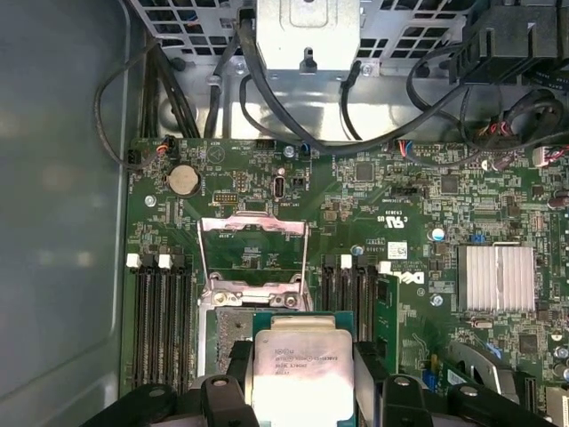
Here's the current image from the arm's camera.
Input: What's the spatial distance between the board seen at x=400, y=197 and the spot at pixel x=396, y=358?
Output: 10.3 cm.
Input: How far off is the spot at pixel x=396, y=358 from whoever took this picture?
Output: 19.9 cm.
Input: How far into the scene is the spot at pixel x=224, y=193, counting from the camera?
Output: 24.1 cm.
